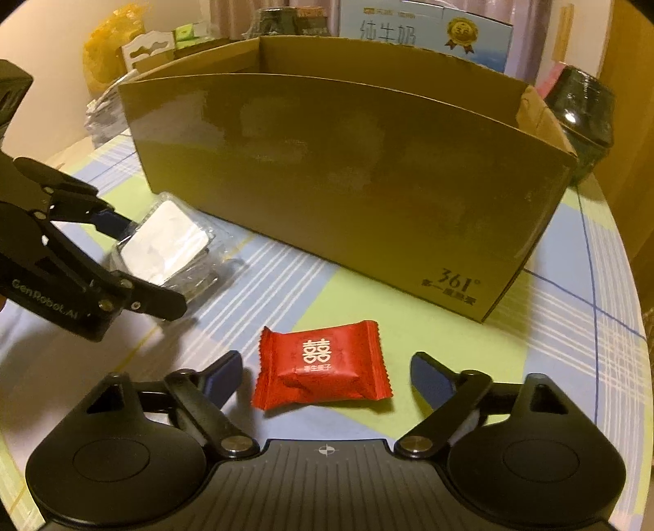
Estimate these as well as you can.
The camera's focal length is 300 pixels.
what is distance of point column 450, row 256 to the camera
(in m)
About 0.16 meters.
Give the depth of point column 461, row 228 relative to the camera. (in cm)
About 15 centimeters.
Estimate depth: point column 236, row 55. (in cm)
About 28 centimeters.
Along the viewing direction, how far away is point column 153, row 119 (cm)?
About 19 centimeters.
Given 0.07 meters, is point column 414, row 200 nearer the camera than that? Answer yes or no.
No.
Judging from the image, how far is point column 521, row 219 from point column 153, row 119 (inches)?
About 10 inches.
